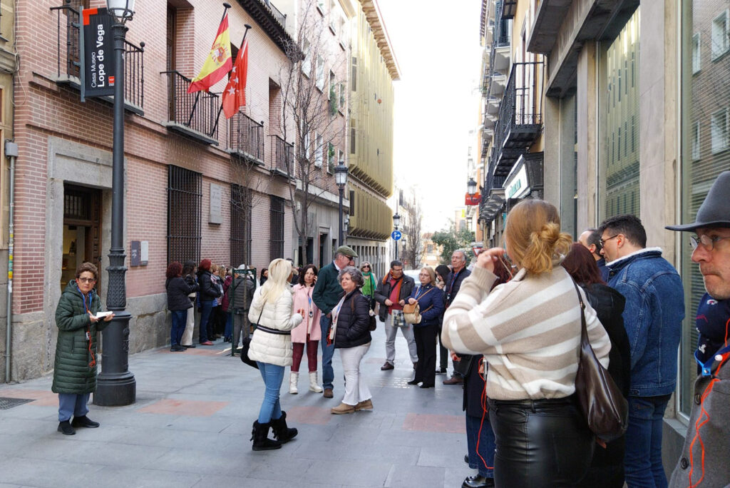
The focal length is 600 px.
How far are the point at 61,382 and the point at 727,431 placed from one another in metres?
6.08

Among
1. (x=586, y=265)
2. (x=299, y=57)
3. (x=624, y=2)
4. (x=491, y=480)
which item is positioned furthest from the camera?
(x=299, y=57)

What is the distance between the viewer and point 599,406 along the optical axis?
97.9 inches

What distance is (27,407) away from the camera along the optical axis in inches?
285

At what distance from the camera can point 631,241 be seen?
388cm

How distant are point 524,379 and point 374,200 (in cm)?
3943

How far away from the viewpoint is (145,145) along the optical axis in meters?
12.4

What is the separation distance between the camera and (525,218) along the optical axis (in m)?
2.62

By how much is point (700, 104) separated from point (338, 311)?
4448 millimetres

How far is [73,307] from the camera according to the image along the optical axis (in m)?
6.14

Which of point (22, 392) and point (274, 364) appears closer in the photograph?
point (274, 364)

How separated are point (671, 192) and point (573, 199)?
565cm

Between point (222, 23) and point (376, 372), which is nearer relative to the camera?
point (376, 372)

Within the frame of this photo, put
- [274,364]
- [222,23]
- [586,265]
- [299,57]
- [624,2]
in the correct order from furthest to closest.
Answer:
[299,57]
[222,23]
[624,2]
[274,364]
[586,265]

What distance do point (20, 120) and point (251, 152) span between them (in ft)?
30.2

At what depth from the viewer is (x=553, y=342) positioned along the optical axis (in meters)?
2.54

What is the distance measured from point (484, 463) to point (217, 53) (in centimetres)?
1093

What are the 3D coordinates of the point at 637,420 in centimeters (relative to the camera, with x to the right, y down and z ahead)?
(167, 108, 370)

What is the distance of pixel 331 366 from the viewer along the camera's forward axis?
8375 mm

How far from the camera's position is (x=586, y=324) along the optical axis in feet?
8.75

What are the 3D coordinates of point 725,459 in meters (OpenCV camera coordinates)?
(0.90, 0.54, 1.52)

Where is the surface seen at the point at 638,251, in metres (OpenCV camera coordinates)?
(1.74, 0.05, 3.84)

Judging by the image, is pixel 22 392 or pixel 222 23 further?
pixel 222 23
